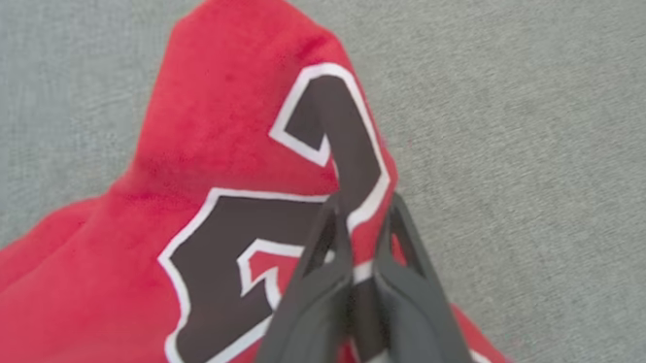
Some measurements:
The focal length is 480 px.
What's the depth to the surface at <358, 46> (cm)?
23.3

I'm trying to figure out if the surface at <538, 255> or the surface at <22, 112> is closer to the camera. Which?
surface at <538, 255>

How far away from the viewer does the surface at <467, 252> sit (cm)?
19.2

